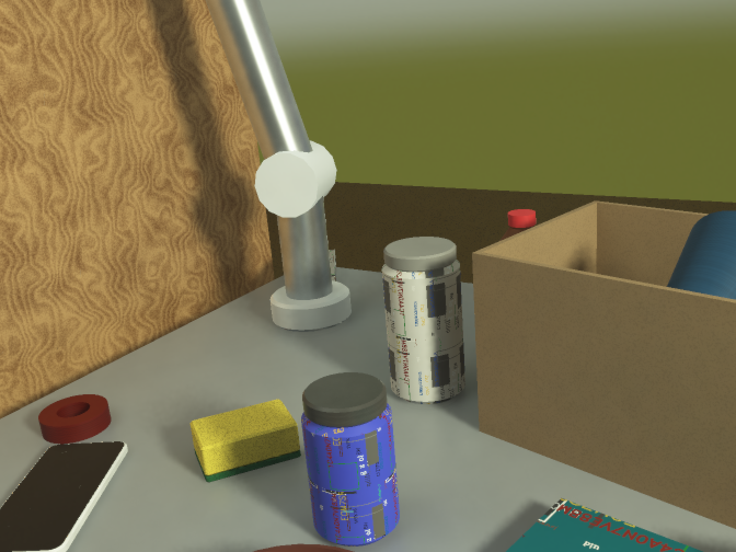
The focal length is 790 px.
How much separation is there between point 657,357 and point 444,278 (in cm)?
22.1

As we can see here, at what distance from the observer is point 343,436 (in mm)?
547

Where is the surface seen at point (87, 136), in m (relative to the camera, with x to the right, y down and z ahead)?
(-0.344, -0.171, 0.971)

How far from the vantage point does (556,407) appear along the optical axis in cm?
65.1

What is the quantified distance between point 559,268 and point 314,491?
0.25 m

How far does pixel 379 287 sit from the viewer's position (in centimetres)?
111.4

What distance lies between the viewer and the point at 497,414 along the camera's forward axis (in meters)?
0.70

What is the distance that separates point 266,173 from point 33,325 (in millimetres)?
329

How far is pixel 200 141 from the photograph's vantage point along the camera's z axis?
3.727 feet

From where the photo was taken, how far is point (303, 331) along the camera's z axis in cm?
98.1

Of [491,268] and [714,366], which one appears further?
[491,268]

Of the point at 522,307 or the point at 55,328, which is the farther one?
the point at 55,328

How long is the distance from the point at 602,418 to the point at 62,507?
17.29 inches

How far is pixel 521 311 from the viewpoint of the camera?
2.128 feet

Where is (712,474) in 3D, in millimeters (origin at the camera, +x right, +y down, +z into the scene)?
(245, 142, 568)

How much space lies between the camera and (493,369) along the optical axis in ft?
2.26

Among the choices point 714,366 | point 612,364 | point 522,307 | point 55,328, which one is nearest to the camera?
point 714,366
